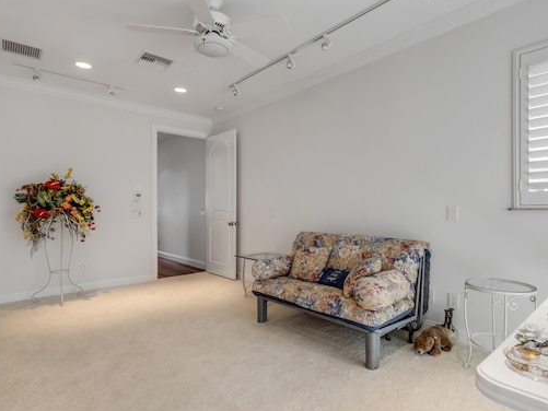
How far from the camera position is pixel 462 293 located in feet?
8.97

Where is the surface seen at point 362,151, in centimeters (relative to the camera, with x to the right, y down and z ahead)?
(94, -57, 347)

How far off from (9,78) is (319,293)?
4.40 metres

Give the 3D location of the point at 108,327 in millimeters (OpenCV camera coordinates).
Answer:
(-1592, 1184, 3237)

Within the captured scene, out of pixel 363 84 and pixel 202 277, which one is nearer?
pixel 363 84

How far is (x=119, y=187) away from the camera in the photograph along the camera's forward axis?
4935 millimetres

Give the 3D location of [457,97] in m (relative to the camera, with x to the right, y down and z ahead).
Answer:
(1.55, -0.91, 2.74)

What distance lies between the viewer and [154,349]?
2.74 m

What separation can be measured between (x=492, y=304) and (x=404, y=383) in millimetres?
884

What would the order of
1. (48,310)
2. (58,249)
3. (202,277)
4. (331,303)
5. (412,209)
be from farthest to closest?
1. (202,277)
2. (58,249)
3. (48,310)
4. (412,209)
5. (331,303)

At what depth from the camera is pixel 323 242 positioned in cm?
347

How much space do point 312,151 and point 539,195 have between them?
7.64ft

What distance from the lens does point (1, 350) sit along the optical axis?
9.01 feet

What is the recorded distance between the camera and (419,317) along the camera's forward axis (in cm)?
277

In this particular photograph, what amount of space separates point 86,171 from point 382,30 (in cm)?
409

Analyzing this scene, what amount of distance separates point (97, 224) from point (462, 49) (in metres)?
4.80

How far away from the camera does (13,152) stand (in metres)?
4.17

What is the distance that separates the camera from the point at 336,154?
3740mm

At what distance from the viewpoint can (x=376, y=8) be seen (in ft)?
8.60

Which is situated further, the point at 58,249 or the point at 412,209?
the point at 58,249

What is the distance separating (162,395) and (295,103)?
11.4 feet

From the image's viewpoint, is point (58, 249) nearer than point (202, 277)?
Yes

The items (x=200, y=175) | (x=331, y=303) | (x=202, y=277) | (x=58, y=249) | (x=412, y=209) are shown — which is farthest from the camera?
(x=200, y=175)
